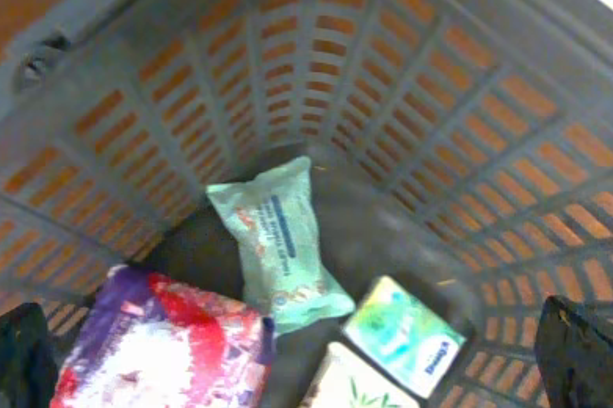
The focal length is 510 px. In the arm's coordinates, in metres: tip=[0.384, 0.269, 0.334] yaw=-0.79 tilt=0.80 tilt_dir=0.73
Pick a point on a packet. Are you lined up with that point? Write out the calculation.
Packet: pixel (262, 207)
Going straight down, the gripper lands at: (273, 329)
Gap right in the picture ~ -0.010 m
Gap up in the picture ~ 0.086 m
Picture right, in the arm's axes = (cos(yaw), sin(yaw)) = (cos(-0.79), sin(-0.79)) = (0.704, -0.710)
Picture up, in the arm's axes = (-sin(yaw), cos(yaw)) = (0.710, 0.704)
Move = gap right * picture right + gap up * picture up = -0.010 * (0.704, -0.710) + 0.086 * (0.710, 0.704) = (0.054, 0.068) m
Goal = tip + move = (0.384, 0.269) + (0.054, 0.068) = (0.438, 0.337) m
Distance to move = sqrt(0.054**2 + 0.068**2) = 0.087 m
Lined up (within 0.02 m)? 0.087 >= 0.02, so no
